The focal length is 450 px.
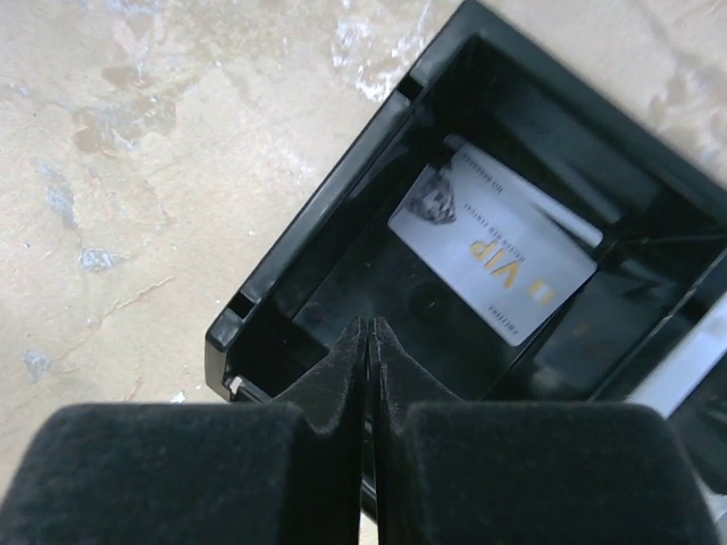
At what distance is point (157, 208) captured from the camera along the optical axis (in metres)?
0.23

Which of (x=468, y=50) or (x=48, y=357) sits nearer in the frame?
(x=468, y=50)

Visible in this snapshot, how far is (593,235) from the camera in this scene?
20.8 centimetres

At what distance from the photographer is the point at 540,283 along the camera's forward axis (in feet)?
0.70

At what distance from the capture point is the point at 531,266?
21.3 centimetres

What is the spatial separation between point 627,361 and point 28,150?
299mm

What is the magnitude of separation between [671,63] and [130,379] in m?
0.31

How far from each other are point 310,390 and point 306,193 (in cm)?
15.5

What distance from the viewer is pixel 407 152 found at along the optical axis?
17.4 cm

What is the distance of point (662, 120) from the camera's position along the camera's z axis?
207 millimetres

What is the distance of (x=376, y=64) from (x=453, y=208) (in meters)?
0.08

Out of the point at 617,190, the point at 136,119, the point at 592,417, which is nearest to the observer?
the point at 592,417

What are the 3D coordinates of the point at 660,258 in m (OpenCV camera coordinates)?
(0.111, -0.008, 0.170)

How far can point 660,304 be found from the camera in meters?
0.15

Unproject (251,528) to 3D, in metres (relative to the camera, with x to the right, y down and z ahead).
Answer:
(-0.008, 0.016, 0.029)

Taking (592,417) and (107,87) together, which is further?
(107,87)

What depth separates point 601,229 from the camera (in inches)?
8.08

